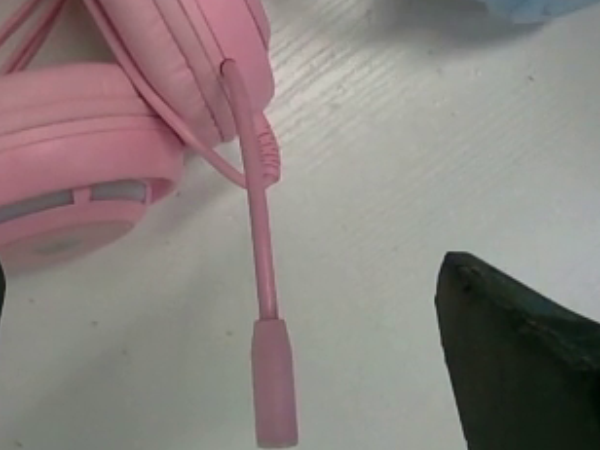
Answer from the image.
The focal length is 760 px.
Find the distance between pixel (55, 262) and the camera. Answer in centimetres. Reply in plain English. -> Depth: 31.1 centimeters.
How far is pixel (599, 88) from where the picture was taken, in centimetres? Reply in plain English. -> That's 34.6 centimeters.
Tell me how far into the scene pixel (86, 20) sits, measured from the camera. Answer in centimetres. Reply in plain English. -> The depth is 30.3 centimeters.
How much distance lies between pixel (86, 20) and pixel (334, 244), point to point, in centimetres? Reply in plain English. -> ~14.0 centimeters
